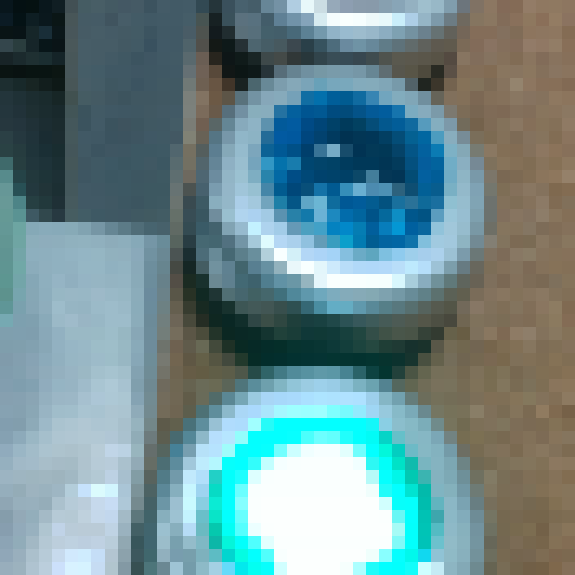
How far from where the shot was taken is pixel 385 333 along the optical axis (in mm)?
305

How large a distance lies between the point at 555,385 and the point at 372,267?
65 millimetres

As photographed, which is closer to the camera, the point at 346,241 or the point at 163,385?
the point at 346,241

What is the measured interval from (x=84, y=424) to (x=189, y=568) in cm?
55.1

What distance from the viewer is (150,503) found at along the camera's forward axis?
0.276 meters

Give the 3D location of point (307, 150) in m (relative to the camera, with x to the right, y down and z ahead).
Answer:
(0.004, -0.031, 0.307)

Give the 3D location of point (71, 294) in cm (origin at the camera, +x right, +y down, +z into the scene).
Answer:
(-13.1, 0.4, 84.6)

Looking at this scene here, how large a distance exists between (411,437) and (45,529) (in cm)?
52.3

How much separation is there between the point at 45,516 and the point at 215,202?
1.664 feet

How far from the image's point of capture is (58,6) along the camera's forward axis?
6.625ft

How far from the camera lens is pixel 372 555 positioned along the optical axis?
0.266 metres

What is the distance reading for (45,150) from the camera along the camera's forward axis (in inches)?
78.07

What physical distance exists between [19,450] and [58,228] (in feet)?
0.495

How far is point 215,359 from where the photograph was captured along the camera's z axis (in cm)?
32.3

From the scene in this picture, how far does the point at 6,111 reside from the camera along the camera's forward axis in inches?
79.14

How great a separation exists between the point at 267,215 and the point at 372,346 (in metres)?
0.039

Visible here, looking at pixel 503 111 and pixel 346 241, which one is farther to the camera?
pixel 503 111

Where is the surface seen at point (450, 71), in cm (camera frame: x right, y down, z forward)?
(4.6, -6.0, 38.0)

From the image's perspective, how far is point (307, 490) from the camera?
0.270 m

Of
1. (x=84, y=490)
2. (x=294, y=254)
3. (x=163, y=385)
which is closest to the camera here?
(x=294, y=254)

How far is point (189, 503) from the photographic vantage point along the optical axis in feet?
0.879

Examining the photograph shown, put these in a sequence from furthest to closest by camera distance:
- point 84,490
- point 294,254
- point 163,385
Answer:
1. point 84,490
2. point 163,385
3. point 294,254

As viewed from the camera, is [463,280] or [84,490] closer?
[463,280]
